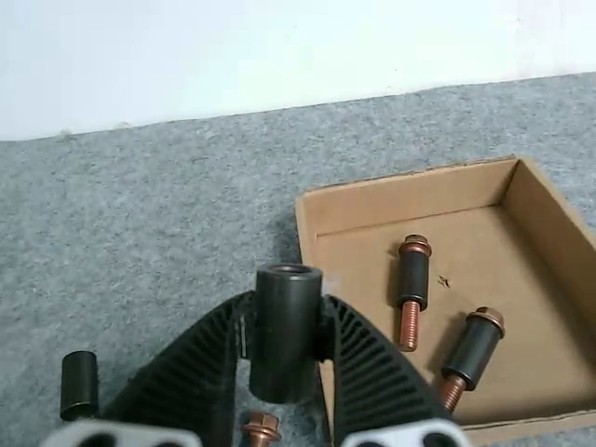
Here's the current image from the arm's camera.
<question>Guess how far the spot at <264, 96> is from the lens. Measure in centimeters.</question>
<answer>approx. 43 cm</answer>
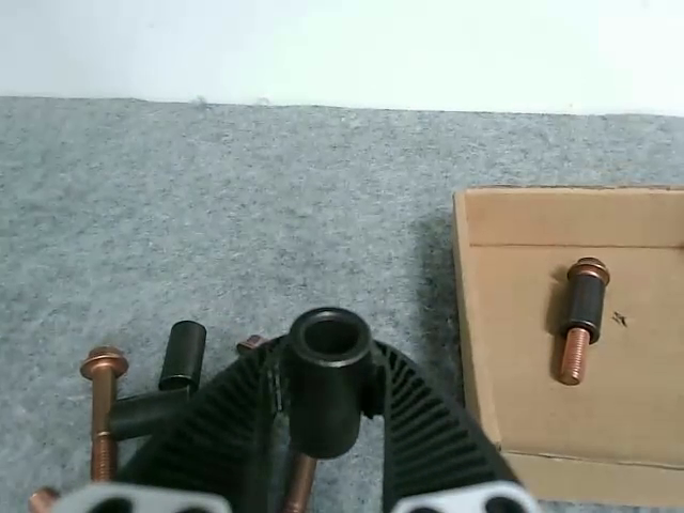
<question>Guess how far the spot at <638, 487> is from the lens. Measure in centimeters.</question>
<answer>approx. 17 cm</answer>
